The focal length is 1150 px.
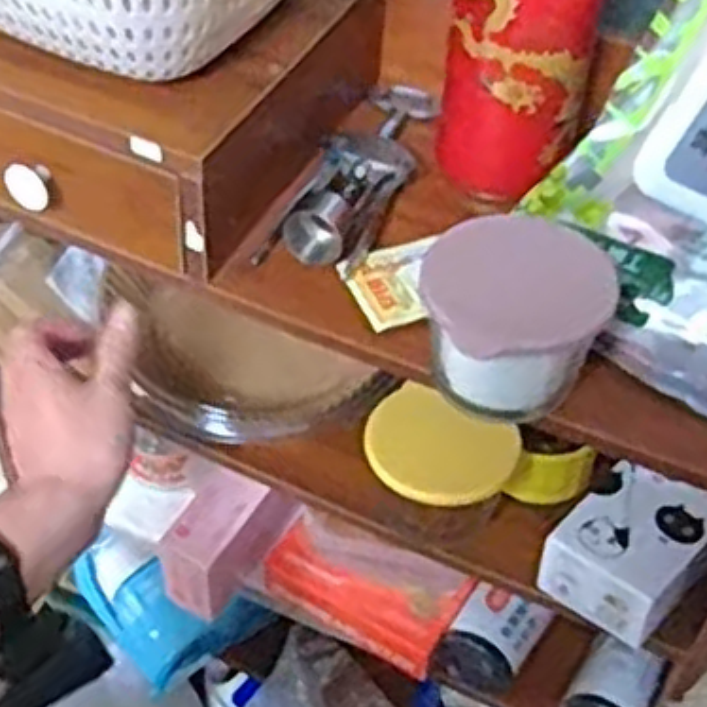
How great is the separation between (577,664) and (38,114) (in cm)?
52.8

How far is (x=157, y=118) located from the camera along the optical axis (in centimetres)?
63.7

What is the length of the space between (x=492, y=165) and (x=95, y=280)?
301 mm

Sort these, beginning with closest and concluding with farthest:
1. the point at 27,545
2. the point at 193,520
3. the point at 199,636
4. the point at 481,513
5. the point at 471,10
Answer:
the point at 27,545
the point at 471,10
the point at 481,513
the point at 193,520
the point at 199,636

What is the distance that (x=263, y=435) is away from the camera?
0.760 m

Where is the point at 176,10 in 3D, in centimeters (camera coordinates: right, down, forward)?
(-8.7, -16.7, 57.2)

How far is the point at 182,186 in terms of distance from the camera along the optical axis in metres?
0.612

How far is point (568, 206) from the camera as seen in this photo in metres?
0.626

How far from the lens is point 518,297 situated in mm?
563

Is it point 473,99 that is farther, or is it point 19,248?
point 19,248

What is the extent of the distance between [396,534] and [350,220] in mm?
216

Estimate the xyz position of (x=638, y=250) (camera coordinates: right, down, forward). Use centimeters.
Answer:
(14.7, -5.2, 61.7)

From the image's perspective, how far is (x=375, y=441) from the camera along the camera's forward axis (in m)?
0.716

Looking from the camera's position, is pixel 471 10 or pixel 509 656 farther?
pixel 509 656

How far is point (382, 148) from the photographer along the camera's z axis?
2.407 feet

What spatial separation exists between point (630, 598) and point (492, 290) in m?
0.217

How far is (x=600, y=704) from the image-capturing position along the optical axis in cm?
78.1

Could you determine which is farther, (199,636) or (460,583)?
(199,636)

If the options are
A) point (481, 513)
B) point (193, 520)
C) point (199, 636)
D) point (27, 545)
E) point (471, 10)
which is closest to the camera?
point (27, 545)

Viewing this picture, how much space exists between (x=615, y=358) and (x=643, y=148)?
0.351 feet

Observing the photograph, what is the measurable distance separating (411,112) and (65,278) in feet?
0.873

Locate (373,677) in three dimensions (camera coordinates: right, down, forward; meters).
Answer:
(0.017, 0.271, 0.945)

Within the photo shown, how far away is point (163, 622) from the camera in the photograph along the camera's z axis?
95.6 cm
